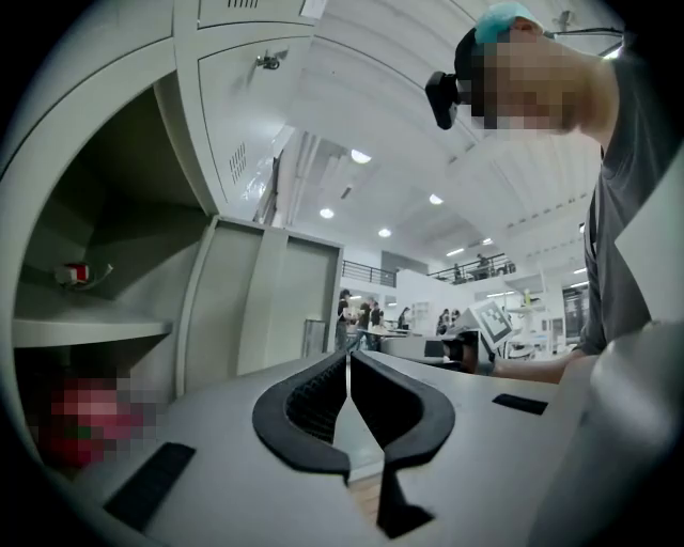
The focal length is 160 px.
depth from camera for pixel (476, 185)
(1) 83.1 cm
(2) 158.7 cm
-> 2
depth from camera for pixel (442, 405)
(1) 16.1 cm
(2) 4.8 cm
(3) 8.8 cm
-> 2
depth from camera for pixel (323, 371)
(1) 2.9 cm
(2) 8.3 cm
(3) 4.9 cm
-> 2
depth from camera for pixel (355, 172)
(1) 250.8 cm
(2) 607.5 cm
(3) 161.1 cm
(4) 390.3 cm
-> 4
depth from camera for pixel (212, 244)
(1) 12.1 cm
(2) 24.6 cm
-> 2
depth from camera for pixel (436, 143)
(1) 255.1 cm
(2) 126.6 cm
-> 2
